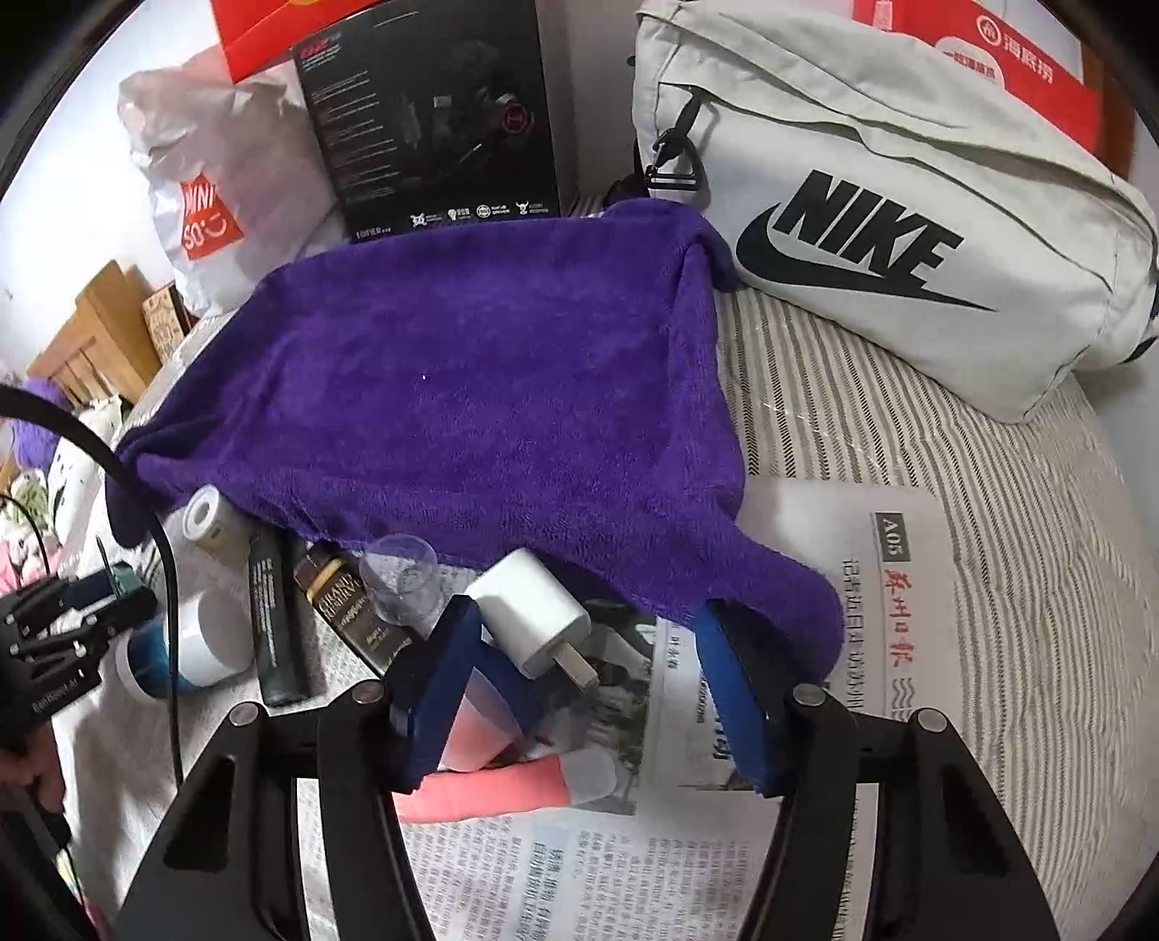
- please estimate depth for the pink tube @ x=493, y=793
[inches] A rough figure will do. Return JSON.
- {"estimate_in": 4}
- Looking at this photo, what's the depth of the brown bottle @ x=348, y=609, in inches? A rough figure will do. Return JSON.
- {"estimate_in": 5}
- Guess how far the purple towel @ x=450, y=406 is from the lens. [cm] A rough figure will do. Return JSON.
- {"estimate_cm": 20}
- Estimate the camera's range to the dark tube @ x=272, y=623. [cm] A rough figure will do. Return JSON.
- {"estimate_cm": 13}
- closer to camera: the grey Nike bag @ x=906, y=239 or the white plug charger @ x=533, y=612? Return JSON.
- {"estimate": "white plug charger"}
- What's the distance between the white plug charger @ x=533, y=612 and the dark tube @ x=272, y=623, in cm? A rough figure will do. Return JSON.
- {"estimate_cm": 11}
